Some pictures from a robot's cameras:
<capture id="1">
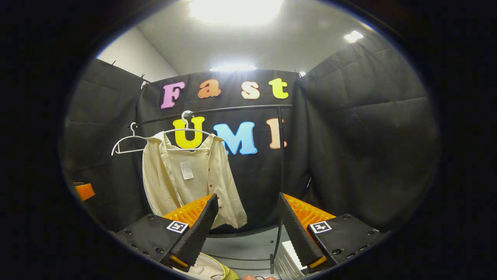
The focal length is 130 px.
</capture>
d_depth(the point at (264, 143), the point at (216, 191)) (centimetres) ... 52
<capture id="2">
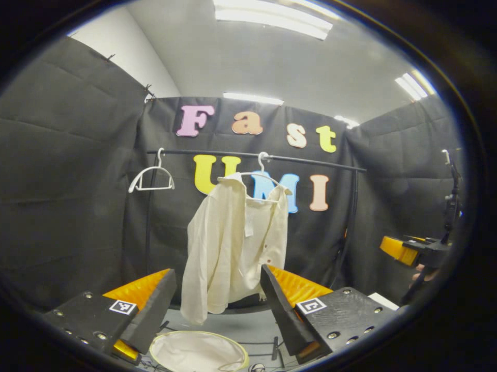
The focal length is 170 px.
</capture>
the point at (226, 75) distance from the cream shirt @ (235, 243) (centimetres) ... 271
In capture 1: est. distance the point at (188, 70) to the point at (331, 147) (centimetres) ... 317
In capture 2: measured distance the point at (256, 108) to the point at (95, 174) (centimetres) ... 137
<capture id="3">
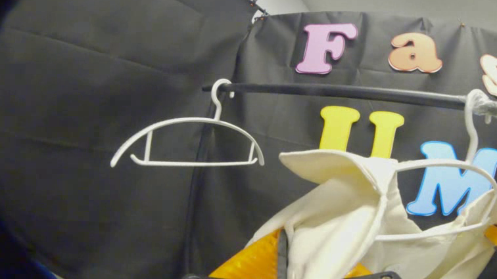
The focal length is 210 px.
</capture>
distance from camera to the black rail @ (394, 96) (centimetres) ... 22
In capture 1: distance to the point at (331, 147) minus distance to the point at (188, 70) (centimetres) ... -140
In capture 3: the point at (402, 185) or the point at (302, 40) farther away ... point at (302, 40)
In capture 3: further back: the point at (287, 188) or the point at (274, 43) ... point at (274, 43)
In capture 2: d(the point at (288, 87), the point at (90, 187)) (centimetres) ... 296
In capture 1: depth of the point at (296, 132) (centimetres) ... 111
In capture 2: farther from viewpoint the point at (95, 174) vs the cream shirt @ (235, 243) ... point at (95, 174)
